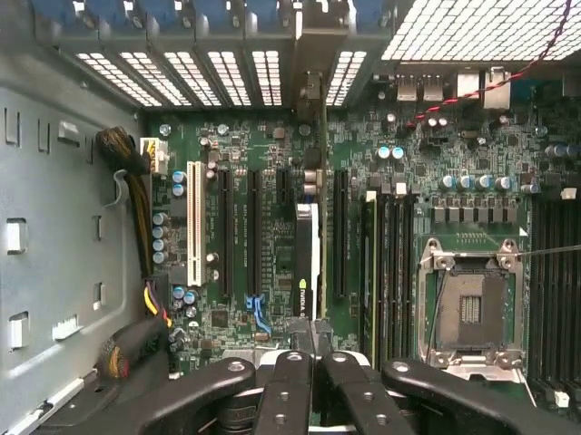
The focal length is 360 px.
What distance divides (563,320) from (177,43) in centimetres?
30.7

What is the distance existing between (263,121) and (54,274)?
0.527 feet

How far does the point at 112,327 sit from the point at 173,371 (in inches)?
2.62

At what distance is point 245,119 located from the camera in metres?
0.256

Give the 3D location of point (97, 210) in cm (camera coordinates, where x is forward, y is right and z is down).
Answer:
(20.1, -10.9, -0.6)

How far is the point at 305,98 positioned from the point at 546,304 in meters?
0.227

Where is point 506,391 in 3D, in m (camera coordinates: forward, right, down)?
(0.258, 0.158, 0.125)

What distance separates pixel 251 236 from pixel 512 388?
0.222m

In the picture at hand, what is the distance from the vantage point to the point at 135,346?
0.637ft

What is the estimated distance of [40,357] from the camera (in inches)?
6.05

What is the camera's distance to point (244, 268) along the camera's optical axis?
0.258m

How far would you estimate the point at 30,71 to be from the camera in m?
0.147

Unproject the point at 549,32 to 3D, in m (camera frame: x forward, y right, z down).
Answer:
(0.184, 0.135, -0.099)

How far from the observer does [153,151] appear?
233 mm

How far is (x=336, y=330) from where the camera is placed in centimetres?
25.9

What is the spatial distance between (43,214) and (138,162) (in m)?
0.057

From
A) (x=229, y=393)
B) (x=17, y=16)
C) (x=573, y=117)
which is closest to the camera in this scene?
(x=229, y=393)

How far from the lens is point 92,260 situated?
19.5cm

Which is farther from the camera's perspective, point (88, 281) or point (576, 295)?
point (576, 295)

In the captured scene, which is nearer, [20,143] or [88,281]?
[20,143]

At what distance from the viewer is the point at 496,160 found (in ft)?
0.840

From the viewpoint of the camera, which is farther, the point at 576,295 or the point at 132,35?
the point at 576,295

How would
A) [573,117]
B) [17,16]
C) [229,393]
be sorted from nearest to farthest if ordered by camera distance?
[229,393] → [17,16] → [573,117]
